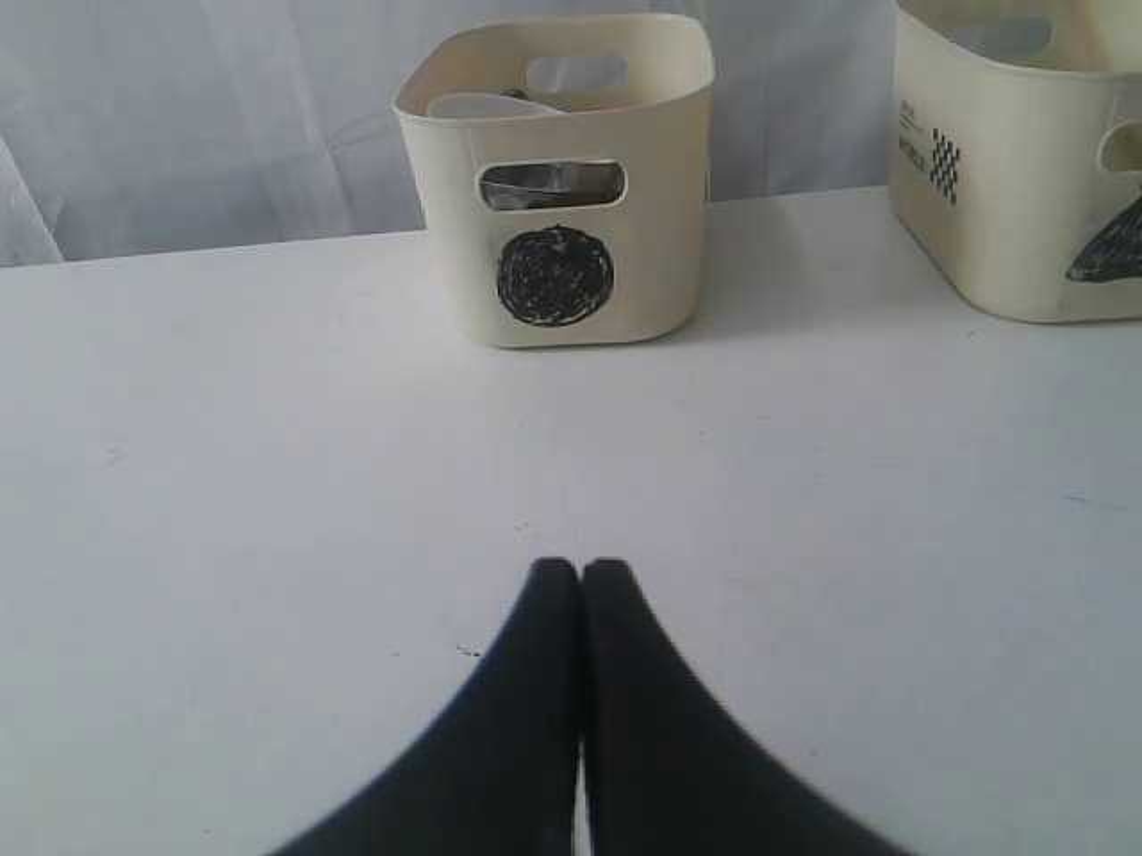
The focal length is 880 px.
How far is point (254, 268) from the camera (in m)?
0.68
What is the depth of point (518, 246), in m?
0.48
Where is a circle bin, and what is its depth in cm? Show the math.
Position in the image: (577, 268)
Edge pixels: (417, 190), (706, 173)
Size in pixels = √((706 − 417)² + (190 − 173)²) = 289 px
Physical size ≈ 15.7 cm
Depth = focal length × physical size / size in pixels = 880 × 15.7 / 289 = 47.8 cm
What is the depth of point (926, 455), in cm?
41.2
